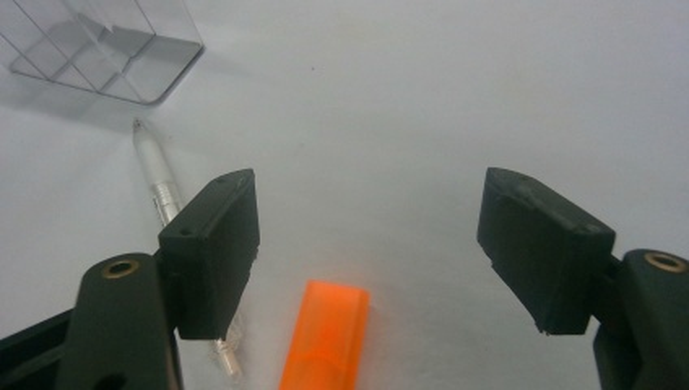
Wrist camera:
shallower of point x=385, y=350 and the pen seen at x=160, y=184 ... point x=385, y=350
larger camera distance point x=540, y=350 or point x=327, y=75 ... point x=327, y=75
spatial distance the pen seen at x=160, y=184 to point x=363, y=254 (centimetres) ... 11
point x=363, y=254 observed depth (centimetres) ... 15
range point x=485, y=52 to point x=683, y=218 (centimetres) ... 13
which farther point x=485, y=52 or point x=683, y=218 ... point x=485, y=52
point x=385, y=350 to point x=540, y=350 straight line (centimetres) ... 6
point x=18, y=69 distance from lens (centimetres) ... 23
